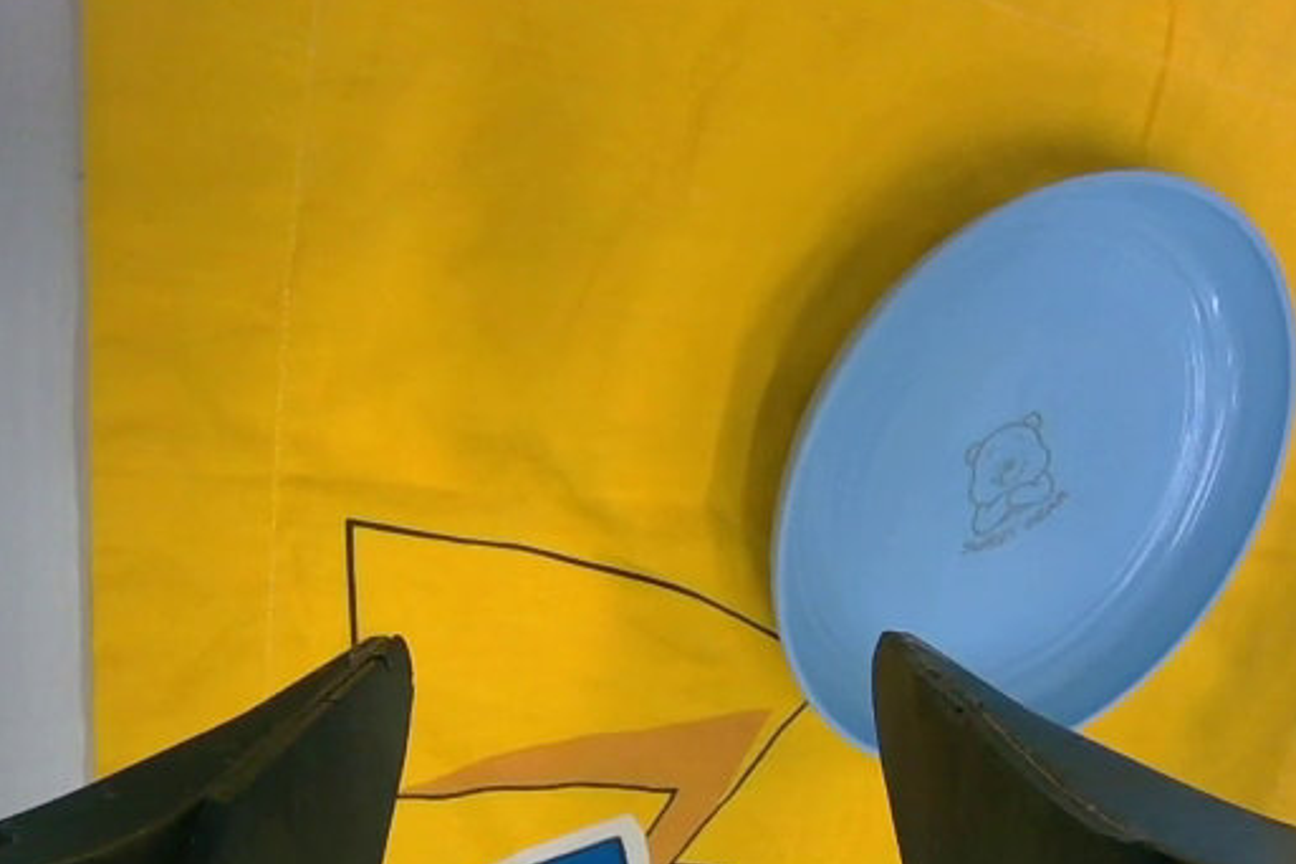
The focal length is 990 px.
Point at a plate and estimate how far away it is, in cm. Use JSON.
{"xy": [1037, 456], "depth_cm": 33.1}
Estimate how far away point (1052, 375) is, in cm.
31.8
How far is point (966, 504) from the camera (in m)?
0.33
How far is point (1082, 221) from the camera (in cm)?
28.7
